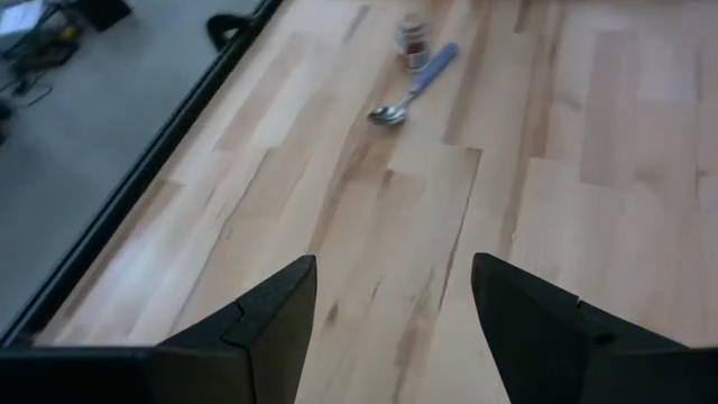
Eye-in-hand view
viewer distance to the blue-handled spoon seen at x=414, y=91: 42.2 cm
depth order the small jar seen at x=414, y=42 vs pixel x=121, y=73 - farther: Pixel x=121, y=73
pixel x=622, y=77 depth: 37.7 cm
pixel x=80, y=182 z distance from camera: 193.5 cm
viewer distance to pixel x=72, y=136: 216.2 cm
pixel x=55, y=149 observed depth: 213.3 cm
